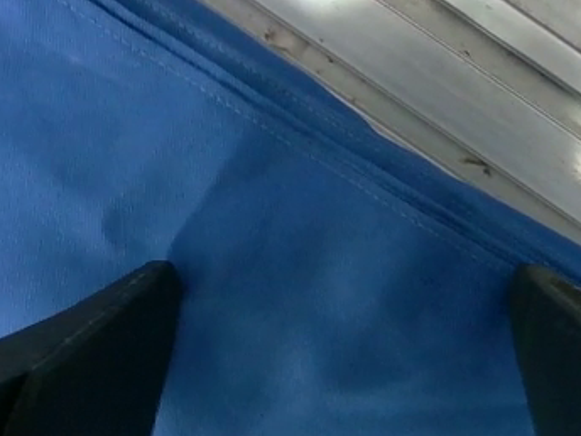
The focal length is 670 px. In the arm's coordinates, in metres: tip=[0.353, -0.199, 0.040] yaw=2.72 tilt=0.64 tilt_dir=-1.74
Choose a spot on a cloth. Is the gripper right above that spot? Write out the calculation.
Cloth: at (38, 122)
Going straight down, the gripper lands at: (331, 267)
Error right in the image: about -0.064 m
Error up in the image: about 0.031 m
Image right, in the arm's axes = (cos(yaw), sin(yaw)) = (cos(2.72), sin(2.72)) = (-0.912, 0.409)
Image up, in the arm's axes = (-sin(yaw), cos(yaw)) = (-0.409, -0.912)
Move = error right * image right + error up * image up = -0.064 * (-0.912, 0.409) + 0.031 * (-0.409, -0.912) = (0.046, -0.054) m
New position = tip + move = (0.353, -0.199) + (0.046, -0.054) = (0.399, -0.253) m
Distance to move = sqrt(0.046^2 + (-0.054)^2) = 0.071 m
Lined up (within 0.02 m)? 0.071 >= 0.02, so no
